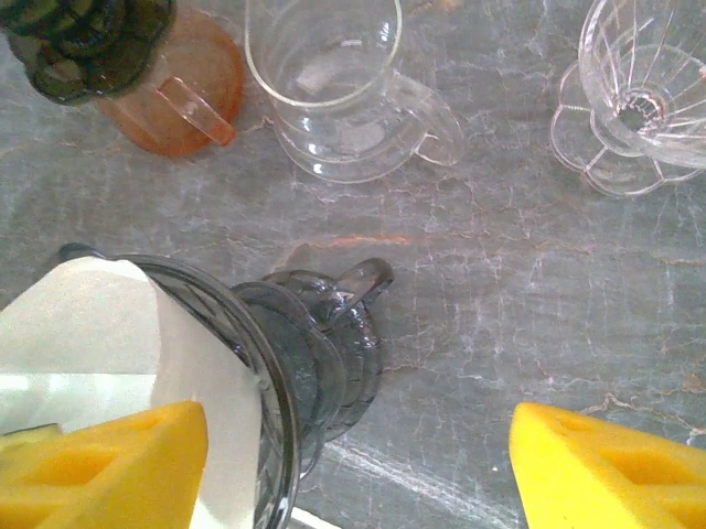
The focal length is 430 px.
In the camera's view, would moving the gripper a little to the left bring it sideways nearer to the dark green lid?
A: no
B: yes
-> B: yes
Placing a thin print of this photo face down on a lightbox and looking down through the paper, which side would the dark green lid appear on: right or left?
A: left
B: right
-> B: right
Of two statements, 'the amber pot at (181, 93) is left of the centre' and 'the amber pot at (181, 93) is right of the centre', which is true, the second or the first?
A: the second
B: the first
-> B: the first
